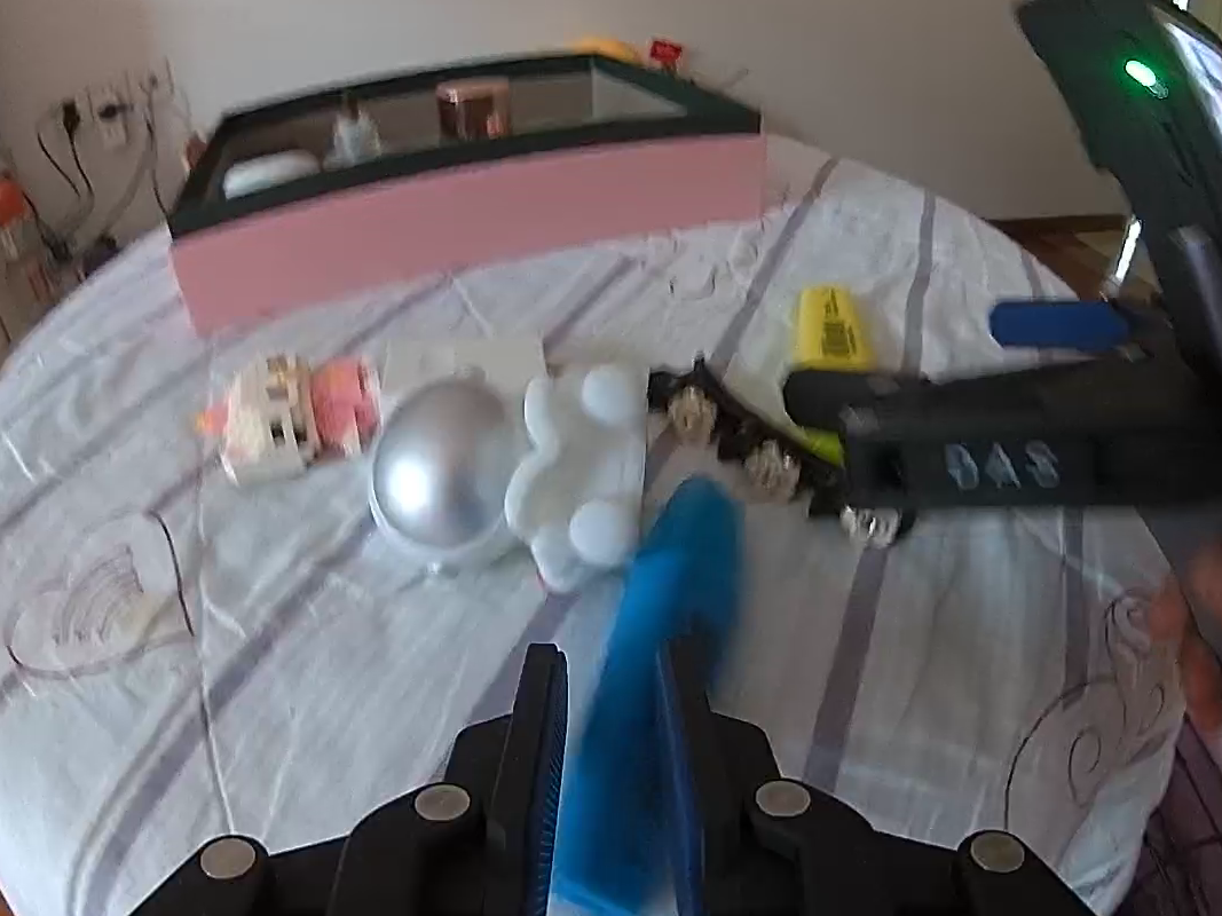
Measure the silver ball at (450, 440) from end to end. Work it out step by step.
Physical size ≈ 3.9 cm
Opposite edges: (420, 551), (468, 378)
Size in pixels = sqrt((468 - 420)^2 + (551 - 378)^2) = 180 px
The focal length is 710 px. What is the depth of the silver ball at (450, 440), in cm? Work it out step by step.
Depth = focal length * physical size / size in pixels = 710 * 3.9 / 180 = 15.4 cm
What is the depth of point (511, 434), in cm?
14.8
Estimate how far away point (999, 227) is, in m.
2.145
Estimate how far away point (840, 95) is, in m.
1.596
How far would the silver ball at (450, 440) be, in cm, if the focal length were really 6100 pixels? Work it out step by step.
Depth = focal length * physical size / size in pixels = 6100 * 3.9 / 180 = 132.2 cm
